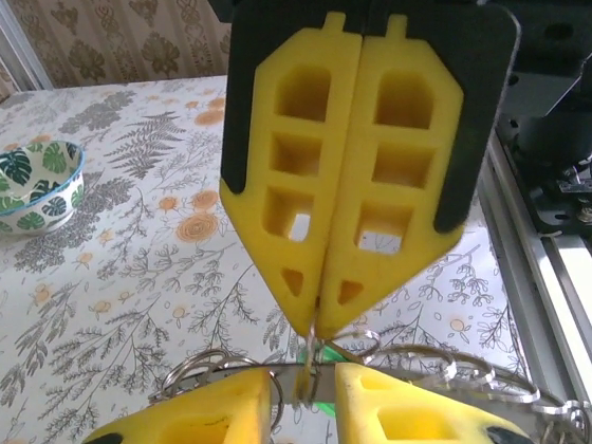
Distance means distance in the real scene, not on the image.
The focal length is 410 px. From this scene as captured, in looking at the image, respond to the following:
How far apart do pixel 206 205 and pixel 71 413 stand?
21.2 centimetres

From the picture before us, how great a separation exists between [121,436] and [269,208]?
4.9 centimetres

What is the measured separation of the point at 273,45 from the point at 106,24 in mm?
731

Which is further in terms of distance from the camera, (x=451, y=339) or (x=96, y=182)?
(x=96, y=182)

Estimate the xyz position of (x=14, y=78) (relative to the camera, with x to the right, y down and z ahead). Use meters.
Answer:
(-0.499, -0.254, 0.730)

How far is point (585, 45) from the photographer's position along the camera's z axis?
9.8 centimetres

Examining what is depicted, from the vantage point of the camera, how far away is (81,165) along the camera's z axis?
1.285 ft

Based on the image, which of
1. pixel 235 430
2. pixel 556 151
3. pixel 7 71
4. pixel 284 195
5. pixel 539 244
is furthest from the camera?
pixel 7 71

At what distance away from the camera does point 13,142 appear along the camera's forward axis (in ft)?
1.878

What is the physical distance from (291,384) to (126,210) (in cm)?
36.7

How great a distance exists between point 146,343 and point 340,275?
25.5cm

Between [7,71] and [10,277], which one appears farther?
[7,71]

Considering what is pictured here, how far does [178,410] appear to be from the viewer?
0.233 ft

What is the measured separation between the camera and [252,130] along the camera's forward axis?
0.274ft

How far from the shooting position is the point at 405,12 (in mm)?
74

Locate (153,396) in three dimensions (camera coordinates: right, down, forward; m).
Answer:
(-0.089, 0.110, 0.253)

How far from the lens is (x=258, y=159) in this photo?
0.275 ft

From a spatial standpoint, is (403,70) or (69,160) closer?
(403,70)

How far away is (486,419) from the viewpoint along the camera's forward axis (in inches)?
2.57

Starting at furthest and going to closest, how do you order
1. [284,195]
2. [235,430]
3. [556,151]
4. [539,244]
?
[556,151], [539,244], [284,195], [235,430]

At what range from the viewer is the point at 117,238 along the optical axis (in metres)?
0.388

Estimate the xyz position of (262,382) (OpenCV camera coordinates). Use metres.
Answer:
(-0.007, 0.032, 0.081)

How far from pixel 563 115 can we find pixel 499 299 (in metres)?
0.164
